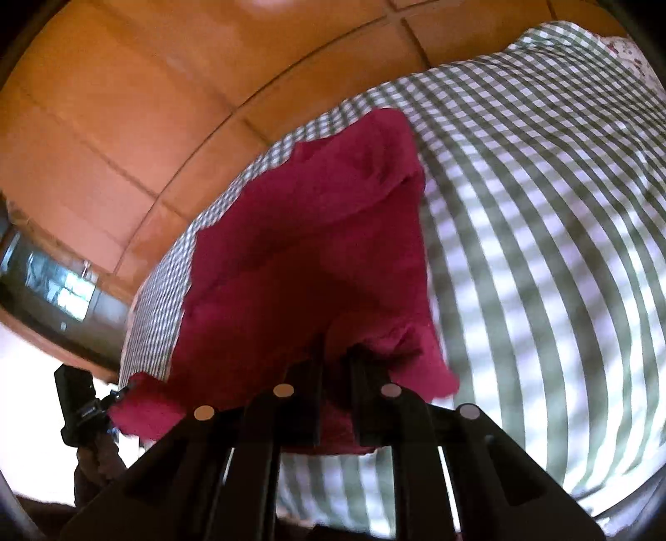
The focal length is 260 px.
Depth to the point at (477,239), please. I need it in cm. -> Around 15.7 centimeters.
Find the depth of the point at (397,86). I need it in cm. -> It's roughly 32.7 centimeters from the lens.
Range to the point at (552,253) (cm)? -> 12.0 centimeters, roughly.
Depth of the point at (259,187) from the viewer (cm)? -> Estimated at 35.6 centimeters.
